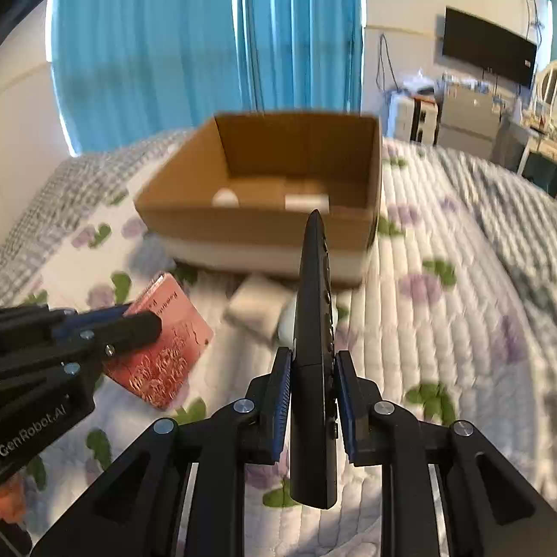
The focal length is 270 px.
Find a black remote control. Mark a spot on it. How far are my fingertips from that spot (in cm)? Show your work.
Where the fingertips would meet: at (316, 360), depth ≈ 12.9 cm
Black remote control: at (314, 326), depth ≈ 9.8 cm
Forward = object depth - fingertip depth = 9.8 - 12.9 = -3.1 cm
Right of the fingertips ≈ -0.1 cm
Down from the fingertips ≈ -2.2 cm
Total distance = √(forward² + right² + down²) = √((-3.1)² + (-0.1)² + (-2.2)²) = 3.8 cm
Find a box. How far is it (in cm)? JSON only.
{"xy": [262, 223], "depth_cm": 20.2}
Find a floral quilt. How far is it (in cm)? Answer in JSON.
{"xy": [421, 334], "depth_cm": 21.4}
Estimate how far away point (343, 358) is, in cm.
9.5
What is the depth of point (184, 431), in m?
0.061
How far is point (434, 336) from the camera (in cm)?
21.0
